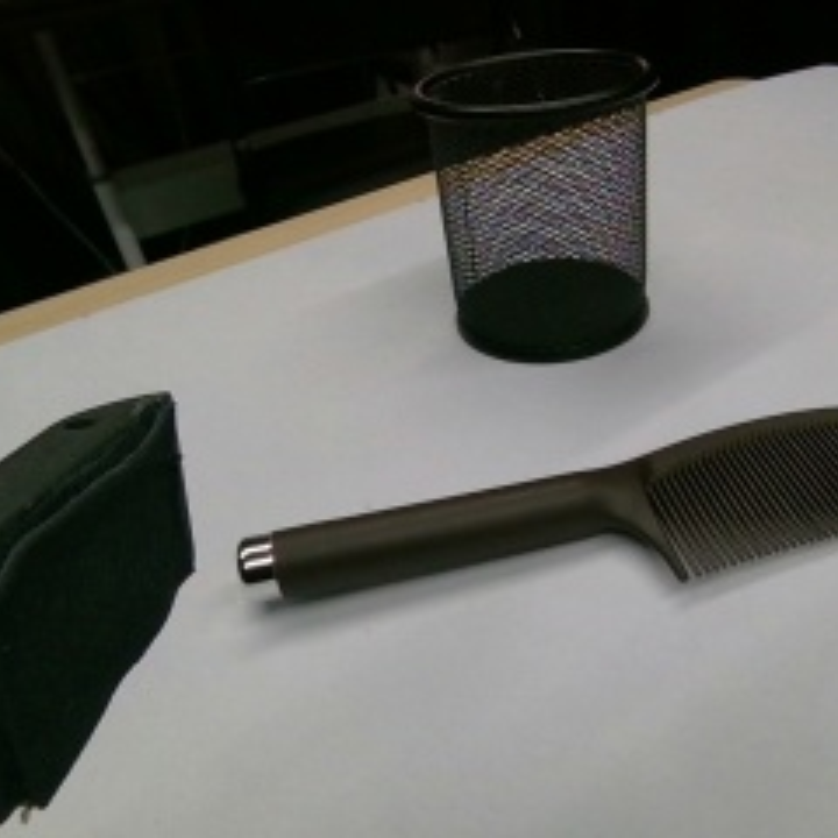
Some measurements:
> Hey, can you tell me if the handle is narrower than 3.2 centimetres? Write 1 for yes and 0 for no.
1
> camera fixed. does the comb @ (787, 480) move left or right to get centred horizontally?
left
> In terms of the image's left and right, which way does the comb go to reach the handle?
left
